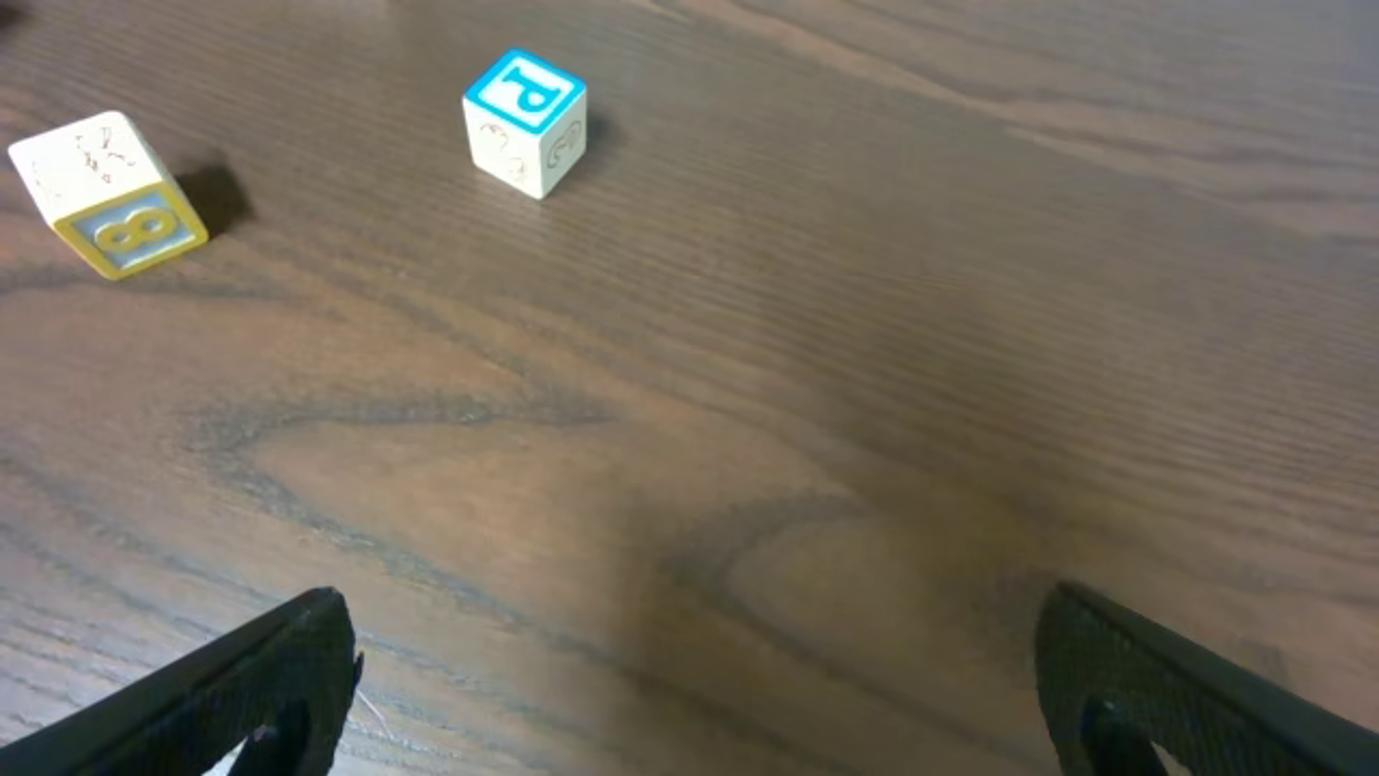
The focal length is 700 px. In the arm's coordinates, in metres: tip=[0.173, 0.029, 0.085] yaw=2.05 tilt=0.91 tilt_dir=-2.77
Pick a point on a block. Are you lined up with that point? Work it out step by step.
Block: at (113, 203)
Where the gripper would land if it went straight down: (633, 688)
Error right in the image: about -0.150 m
Error up in the image: about 0.117 m
Image right, in the arm's axes = (cos(yaw), sin(yaw)) = (cos(2.05), sin(2.05)) = (-0.461, 0.887)
Image up, in the arm's axes = (-sin(yaw), cos(yaw)) = (-0.887, -0.461)
Move = error right * image right + error up * image up = -0.150 * (-0.461, 0.887) + 0.117 * (-0.887, -0.461) = (-0.035, -0.187) m
New position = tip + move = (0.173, 0.029) + (-0.035, -0.187) = (0.138, -0.158) m
Distance to move = sqrt((-0.035)^2 + (-0.187)^2) = 0.190 m
Lined up (within 0.02 m)? 0.190 >= 0.02, so no
